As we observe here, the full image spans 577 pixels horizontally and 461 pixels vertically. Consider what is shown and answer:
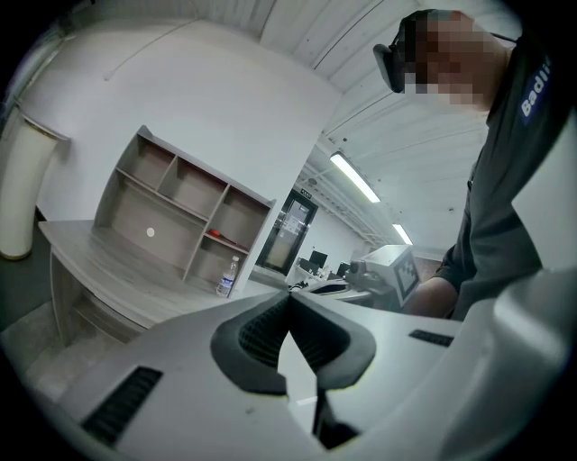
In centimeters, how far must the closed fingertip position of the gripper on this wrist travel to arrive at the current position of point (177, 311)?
52.4

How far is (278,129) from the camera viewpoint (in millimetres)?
831

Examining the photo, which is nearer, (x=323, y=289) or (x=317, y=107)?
(x=323, y=289)

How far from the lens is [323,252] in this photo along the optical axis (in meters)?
4.25

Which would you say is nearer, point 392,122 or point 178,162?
point 178,162

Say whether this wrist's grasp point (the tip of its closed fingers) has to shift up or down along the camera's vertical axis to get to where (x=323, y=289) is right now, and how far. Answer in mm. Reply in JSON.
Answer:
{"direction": "down", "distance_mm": 44}

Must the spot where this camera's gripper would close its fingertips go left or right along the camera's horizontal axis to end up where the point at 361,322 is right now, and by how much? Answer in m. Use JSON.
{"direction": "right", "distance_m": 0.026}

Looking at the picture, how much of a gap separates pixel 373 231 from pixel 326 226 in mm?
1550

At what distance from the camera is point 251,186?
79.2 centimetres

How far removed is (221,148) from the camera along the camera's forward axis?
0.70 meters

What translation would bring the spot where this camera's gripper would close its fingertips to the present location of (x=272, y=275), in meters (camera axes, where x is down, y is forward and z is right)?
(1.326, 3.649, -0.455)

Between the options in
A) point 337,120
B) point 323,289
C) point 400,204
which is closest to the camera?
point 323,289

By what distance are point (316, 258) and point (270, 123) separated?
3.15 metres

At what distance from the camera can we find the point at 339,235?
444.4cm

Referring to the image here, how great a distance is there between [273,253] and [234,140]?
3.32m

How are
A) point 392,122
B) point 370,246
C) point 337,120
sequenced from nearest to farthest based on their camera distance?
point 392,122 → point 337,120 → point 370,246

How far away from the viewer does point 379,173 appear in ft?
6.72

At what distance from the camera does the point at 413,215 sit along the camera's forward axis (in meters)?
2.50

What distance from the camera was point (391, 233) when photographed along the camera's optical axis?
3.81 m

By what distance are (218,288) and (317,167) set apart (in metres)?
2.75

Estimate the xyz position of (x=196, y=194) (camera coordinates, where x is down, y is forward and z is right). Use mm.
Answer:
(-185, 663, -513)

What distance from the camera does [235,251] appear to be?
0.76 m

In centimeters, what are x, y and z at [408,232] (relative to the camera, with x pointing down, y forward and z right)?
(14.3, 329.4, 360.9)

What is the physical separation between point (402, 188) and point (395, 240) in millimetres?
2671

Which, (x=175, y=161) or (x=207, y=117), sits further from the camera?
(x=207, y=117)

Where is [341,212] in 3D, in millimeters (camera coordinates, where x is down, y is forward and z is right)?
(-472, 4068, 1649)

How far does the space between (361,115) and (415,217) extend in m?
2.68
